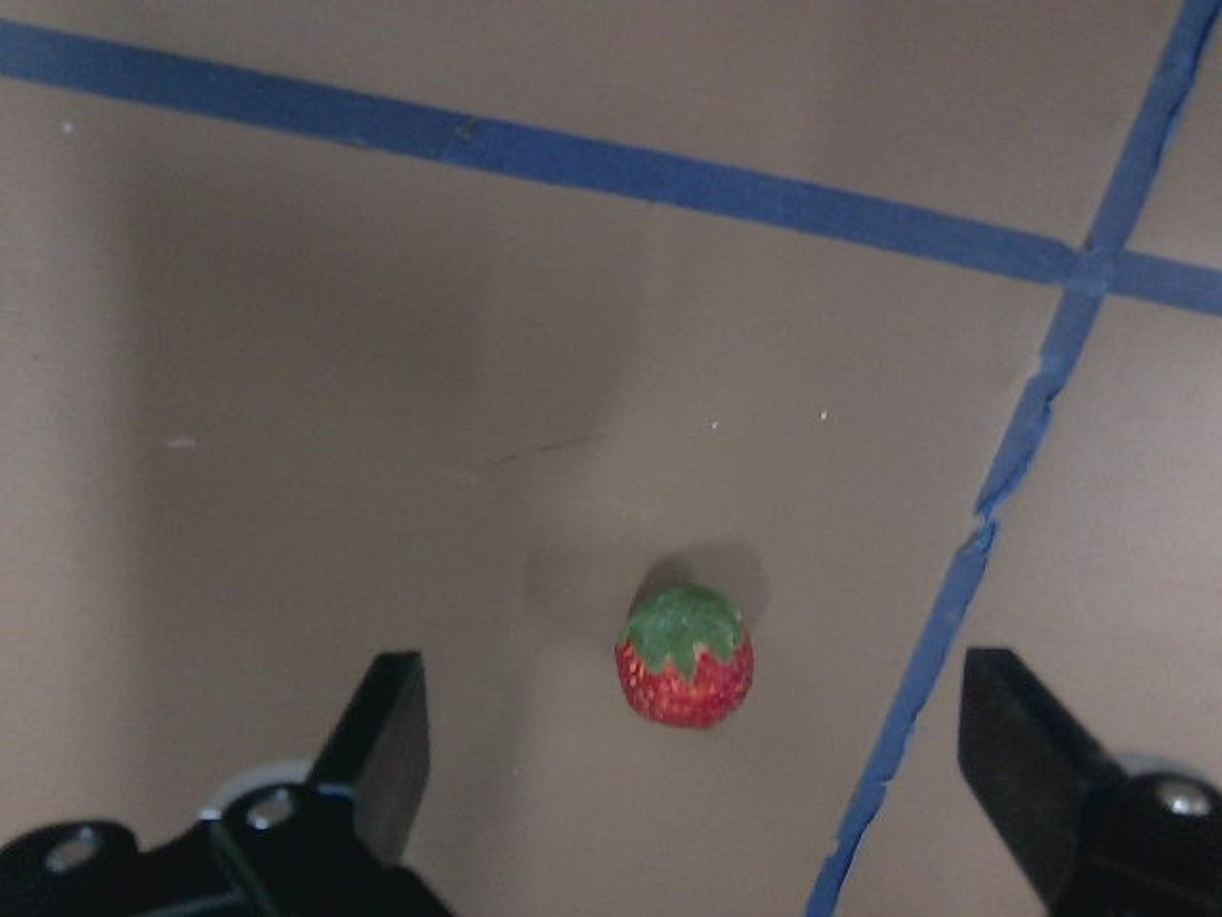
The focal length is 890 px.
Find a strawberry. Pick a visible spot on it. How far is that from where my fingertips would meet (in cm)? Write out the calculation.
Where the fingertips would meet: pixel (690, 672), depth ≈ 15.9 cm
Strawberry: pixel (684, 658), depth ≈ 19.6 cm
Forward = object depth − fingertip depth = 19.6 − 15.9 = 3.7 cm
Right of the fingertips ≈ 0.1 cm
Down from the fingertips ≈ 0.6 cm
Total distance = √(forward² + right² + down²) = √(3.7² + 0.1² + 0.6²) = 3.7 cm
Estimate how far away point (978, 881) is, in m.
0.279
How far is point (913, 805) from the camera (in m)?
0.261
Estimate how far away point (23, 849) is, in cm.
9.2
